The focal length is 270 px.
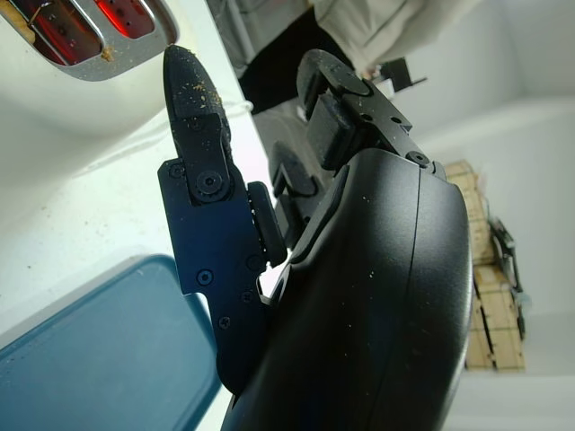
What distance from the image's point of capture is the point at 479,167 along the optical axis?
7.637 feet

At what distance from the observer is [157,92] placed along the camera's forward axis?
122mm

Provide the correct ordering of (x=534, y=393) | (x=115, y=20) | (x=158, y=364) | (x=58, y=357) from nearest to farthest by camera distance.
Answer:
(x=115, y=20) → (x=58, y=357) → (x=158, y=364) → (x=534, y=393)

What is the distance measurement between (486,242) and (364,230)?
9.642ft

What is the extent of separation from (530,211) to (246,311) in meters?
3.03

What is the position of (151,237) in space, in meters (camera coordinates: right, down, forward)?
(-0.130, 0.028, 0.278)

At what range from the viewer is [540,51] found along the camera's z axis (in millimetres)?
2207

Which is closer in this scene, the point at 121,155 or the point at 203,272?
the point at 203,272

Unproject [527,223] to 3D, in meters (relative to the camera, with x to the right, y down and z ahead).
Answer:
(2.107, 0.104, 2.238)

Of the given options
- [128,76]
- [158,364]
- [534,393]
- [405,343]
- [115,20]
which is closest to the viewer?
[405,343]

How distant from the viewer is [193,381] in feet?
0.87

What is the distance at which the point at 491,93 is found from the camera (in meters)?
2.43

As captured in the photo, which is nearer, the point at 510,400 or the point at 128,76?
the point at 128,76

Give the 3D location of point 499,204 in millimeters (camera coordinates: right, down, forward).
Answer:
(1914, -56, 2303)

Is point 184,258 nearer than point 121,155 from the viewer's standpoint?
Yes

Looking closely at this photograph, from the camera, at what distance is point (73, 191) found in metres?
0.23

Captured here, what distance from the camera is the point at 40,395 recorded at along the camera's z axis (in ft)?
0.57

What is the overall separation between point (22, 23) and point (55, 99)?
0.174ft

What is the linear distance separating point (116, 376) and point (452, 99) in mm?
3187

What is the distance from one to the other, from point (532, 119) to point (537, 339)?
1894 millimetres

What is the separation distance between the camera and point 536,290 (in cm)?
226.6

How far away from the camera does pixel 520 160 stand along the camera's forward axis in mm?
2206

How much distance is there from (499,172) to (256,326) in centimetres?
293.1
